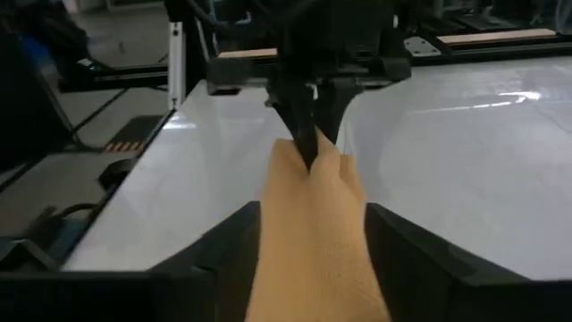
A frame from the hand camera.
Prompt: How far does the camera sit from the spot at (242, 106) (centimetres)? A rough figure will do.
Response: 44

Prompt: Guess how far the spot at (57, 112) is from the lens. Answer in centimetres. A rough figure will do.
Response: 202

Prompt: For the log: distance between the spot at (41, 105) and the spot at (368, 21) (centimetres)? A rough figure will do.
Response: 245

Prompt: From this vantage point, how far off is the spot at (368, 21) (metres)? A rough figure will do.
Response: 0.20

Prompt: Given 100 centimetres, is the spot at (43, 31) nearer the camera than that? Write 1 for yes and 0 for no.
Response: 1

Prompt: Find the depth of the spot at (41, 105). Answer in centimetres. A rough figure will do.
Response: 193

